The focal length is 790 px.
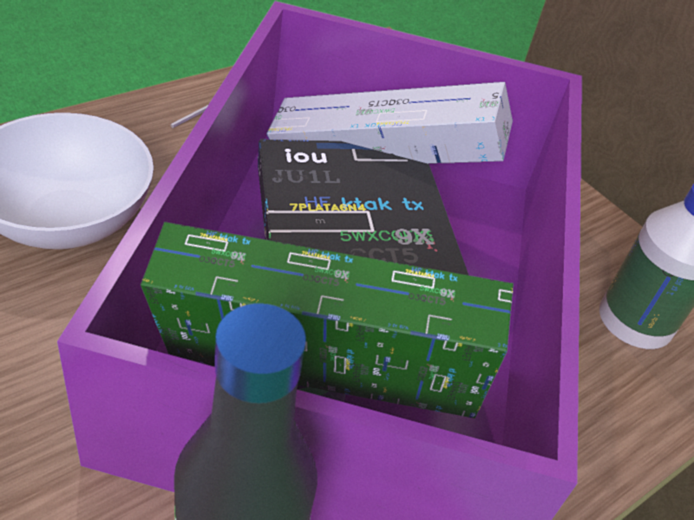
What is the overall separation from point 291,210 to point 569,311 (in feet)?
0.666

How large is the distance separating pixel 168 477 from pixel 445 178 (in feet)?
1.233

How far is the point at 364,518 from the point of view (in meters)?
0.439

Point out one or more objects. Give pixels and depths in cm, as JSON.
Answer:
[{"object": "box", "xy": [406, 121], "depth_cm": 58.9}, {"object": "bowl", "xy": [69, 179], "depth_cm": 63.5}]

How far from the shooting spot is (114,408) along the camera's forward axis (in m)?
0.417

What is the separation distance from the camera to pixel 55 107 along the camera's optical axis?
1846mm

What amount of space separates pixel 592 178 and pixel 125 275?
2.720 feet

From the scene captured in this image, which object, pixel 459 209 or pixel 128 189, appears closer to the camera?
pixel 128 189

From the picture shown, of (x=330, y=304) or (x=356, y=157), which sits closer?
(x=330, y=304)

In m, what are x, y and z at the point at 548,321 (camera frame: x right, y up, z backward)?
(0.123, -0.037, -0.479)

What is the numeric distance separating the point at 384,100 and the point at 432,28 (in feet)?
6.121

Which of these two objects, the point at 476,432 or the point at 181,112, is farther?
the point at 181,112

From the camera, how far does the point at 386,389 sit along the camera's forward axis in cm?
43.1

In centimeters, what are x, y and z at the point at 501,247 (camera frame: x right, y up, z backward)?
(12.9, 1.0, -65.7)

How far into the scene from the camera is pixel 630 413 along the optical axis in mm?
557

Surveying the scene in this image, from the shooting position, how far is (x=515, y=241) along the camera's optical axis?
664 millimetres

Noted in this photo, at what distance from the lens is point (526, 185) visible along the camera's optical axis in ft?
2.341

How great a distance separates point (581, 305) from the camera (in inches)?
24.66
